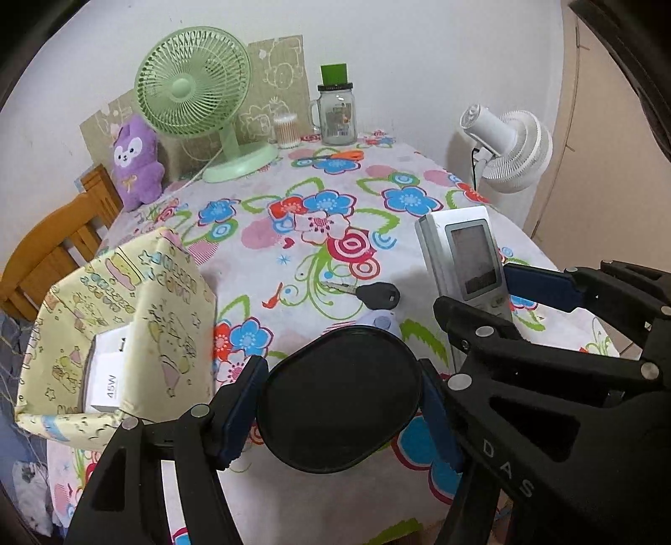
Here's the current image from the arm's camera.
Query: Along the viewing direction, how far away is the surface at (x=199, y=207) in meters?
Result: 0.378 metres
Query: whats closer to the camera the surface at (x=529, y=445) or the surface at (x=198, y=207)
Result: The surface at (x=529, y=445)
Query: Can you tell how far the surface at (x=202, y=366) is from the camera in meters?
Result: 0.170 metres
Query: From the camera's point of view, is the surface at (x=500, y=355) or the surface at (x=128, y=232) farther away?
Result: The surface at (x=128, y=232)
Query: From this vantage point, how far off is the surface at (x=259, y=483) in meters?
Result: 0.135 metres
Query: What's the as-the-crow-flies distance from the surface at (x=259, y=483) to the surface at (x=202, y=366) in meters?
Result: 0.096 metres
